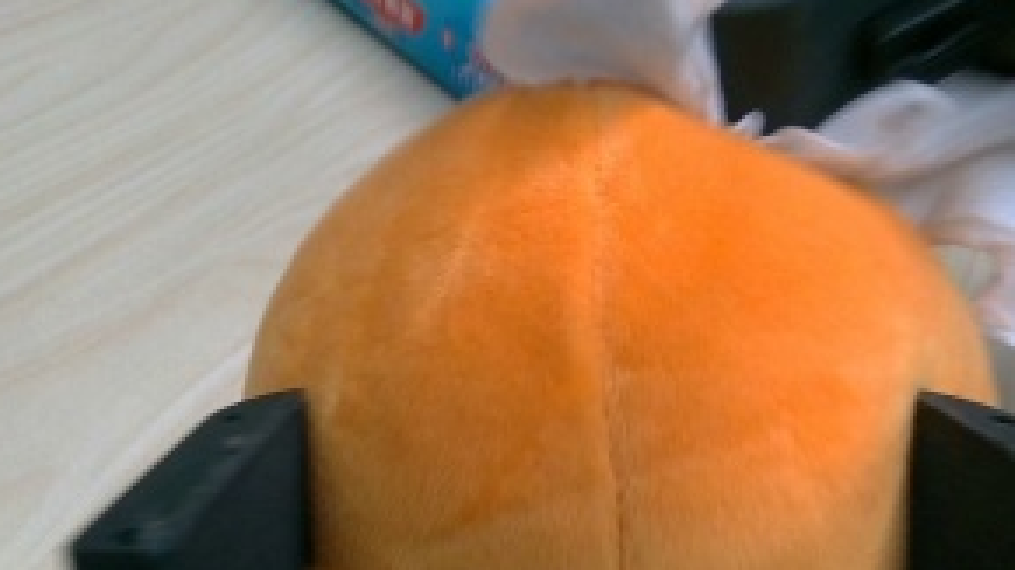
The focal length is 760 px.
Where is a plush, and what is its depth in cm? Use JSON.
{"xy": [610, 333], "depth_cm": 7.8}
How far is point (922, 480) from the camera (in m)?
0.086
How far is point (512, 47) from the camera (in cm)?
9.4
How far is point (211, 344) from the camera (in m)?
0.200
